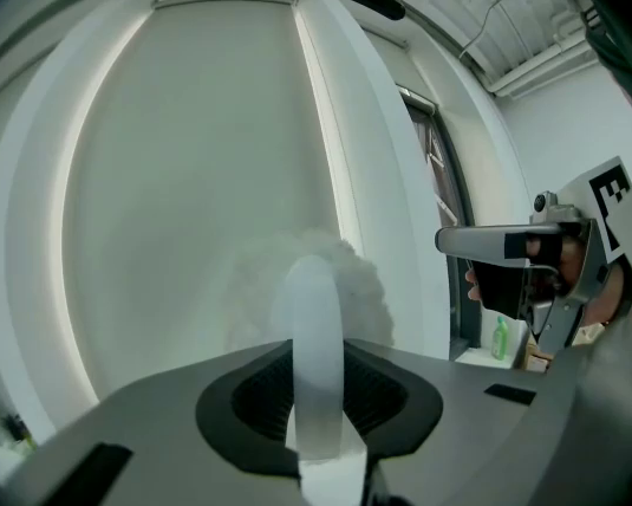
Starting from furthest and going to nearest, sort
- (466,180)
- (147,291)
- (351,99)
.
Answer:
1. (466,180)
2. (351,99)
3. (147,291)

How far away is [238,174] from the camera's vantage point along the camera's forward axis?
0.362 m

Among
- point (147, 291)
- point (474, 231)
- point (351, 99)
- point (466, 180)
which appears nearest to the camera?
point (474, 231)

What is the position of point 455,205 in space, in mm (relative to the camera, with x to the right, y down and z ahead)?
(719, -247, 773)

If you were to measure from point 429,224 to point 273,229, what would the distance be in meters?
0.316

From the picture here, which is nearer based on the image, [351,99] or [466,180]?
[351,99]

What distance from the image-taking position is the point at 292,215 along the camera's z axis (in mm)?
404

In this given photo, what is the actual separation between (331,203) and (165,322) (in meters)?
0.470

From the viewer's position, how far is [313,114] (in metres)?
0.436

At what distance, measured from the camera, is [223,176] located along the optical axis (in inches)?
13.78

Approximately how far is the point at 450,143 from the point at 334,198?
86.2 centimetres

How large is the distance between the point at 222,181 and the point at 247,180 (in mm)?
55

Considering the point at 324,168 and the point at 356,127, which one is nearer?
the point at 356,127

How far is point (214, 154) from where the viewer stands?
0.342 metres

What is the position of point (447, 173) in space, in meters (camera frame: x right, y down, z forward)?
(0.689, -0.419, 0.773)

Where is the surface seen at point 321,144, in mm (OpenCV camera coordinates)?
(17, -293, 440)

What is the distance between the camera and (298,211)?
1.344ft

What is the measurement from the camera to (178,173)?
313mm

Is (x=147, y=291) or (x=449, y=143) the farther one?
(x=449, y=143)

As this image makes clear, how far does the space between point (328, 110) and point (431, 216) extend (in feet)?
1.285

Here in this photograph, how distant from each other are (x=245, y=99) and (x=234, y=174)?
23.0 cm

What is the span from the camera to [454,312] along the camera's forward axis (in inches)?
33.03

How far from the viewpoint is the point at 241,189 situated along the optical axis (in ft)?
1.194
